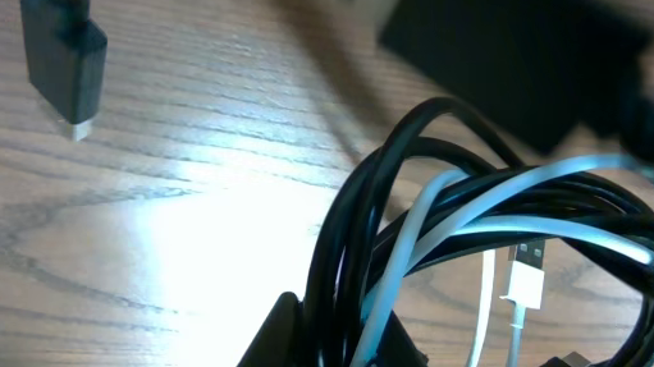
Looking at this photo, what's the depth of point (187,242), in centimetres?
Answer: 20.8
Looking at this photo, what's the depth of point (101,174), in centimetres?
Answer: 18.8
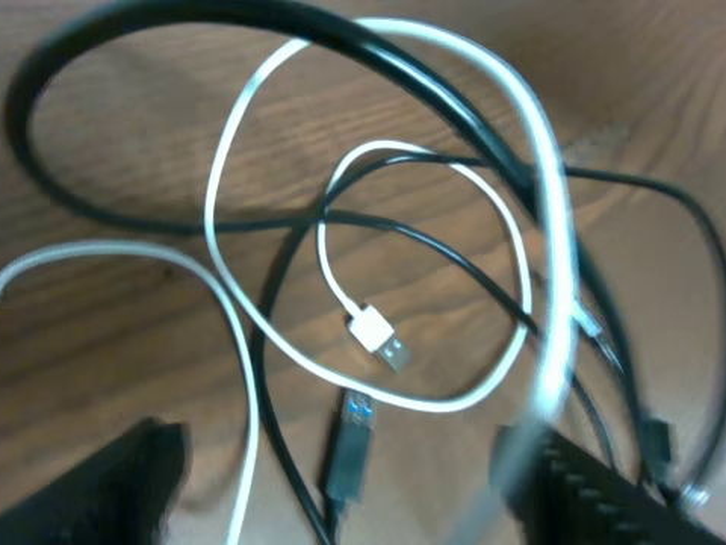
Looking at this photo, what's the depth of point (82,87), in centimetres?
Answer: 18.8
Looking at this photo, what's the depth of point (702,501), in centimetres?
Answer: 26.7
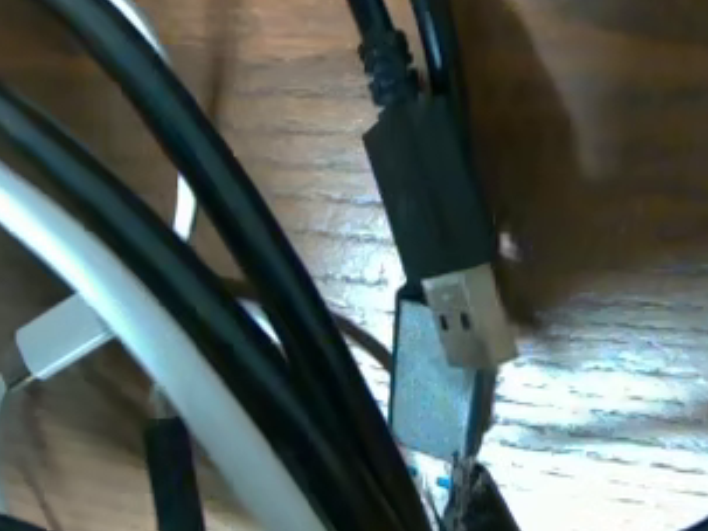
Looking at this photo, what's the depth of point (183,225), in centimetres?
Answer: 13.2
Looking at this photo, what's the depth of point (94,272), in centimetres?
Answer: 6.7
